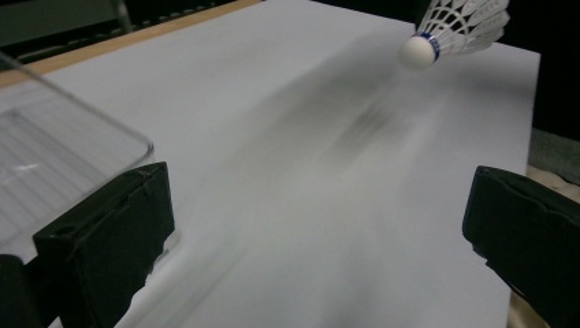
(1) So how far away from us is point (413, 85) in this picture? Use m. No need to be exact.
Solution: 0.38
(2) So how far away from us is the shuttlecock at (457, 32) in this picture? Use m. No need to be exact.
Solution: 0.22
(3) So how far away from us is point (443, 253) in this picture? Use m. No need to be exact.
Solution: 0.20
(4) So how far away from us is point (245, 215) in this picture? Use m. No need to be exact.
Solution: 0.22
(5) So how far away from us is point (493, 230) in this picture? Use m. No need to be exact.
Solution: 0.08
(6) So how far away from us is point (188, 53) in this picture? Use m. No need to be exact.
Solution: 0.41
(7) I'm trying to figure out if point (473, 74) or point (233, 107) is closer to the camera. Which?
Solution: point (233, 107)
